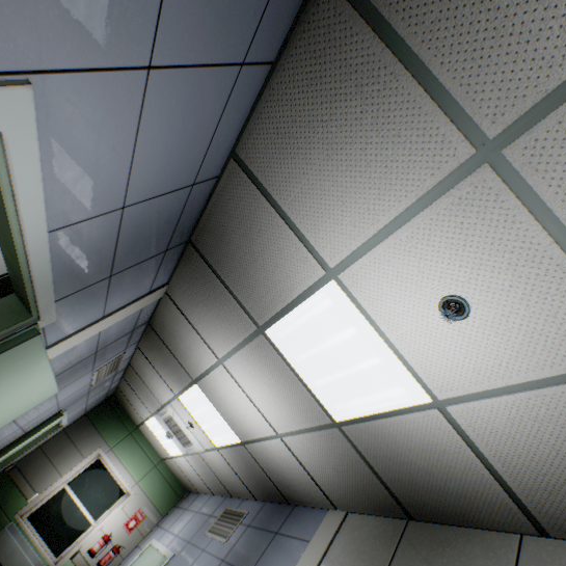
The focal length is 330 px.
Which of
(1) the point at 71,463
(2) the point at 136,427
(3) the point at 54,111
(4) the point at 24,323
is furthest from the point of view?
(2) the point at 136,427

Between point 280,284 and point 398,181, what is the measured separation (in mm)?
1098

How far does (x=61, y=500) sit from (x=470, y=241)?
357 inches

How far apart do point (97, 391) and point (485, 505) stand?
630 centimetres

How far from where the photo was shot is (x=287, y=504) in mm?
4272

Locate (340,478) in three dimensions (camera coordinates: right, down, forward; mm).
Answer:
(538, 1842, 3094)

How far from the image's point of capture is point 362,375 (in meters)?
2.27

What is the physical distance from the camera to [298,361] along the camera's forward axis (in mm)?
2662

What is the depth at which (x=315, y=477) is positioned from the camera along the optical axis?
134 inches

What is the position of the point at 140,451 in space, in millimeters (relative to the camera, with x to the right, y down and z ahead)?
(-3415, 4042, 7854)

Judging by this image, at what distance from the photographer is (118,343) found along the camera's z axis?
4.26m

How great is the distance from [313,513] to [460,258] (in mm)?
3531

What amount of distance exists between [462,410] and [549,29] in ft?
5.71

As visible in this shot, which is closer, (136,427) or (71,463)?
(71,463)

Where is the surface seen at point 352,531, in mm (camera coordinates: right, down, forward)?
(651, 2322, 3057)

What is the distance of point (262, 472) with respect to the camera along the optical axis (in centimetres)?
426

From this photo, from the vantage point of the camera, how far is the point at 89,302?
258 centimetres

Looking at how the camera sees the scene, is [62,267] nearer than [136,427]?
Yes

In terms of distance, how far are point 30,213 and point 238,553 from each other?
15.0 ft

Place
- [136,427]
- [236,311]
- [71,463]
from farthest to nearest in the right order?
[136,427], [71,463], [236,311]

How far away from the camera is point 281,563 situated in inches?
131

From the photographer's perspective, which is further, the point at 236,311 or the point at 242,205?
the point at 236,311

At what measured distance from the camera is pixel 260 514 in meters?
4.53
